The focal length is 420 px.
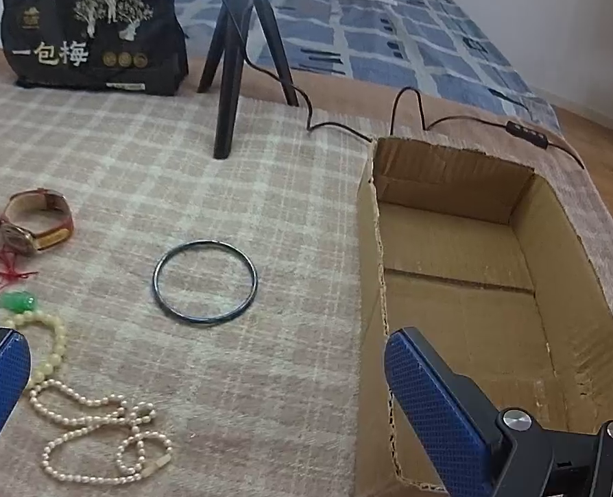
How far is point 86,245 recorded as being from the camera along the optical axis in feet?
0.917

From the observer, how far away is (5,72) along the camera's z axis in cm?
43.9

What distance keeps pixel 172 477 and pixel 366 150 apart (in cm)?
34.3

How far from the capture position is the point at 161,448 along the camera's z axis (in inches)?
7.77

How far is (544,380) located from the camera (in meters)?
0.257

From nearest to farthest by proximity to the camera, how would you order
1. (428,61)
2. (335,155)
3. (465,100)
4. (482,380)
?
(482,380) < (335,155) < (465,100) < (428,61)

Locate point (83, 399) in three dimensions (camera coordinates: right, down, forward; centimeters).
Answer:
(-11.9, 8.8, 20.1)

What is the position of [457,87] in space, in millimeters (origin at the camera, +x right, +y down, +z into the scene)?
(259, -250, 627)

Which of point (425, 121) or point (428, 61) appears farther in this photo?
point (428, 61)

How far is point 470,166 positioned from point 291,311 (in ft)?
0.640

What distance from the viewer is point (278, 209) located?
0.339 metres

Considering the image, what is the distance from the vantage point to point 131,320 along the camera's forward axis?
0.246 meters

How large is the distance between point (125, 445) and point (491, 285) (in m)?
0.277

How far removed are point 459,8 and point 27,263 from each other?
4.512ft

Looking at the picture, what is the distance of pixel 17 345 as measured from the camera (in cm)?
8.7

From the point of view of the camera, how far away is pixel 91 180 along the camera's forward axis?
0.326 m

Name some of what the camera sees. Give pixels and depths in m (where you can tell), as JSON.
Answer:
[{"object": "dark thin bangle", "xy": [205, 281]}, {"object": "thin cream pearl strand", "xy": [99, 428]}, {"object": "brown-strapped wristwatch", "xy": [37, 220], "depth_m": 0.285}, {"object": "open brown cardboard box", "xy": [579, 274]}]

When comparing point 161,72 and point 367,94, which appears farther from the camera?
point 367,94
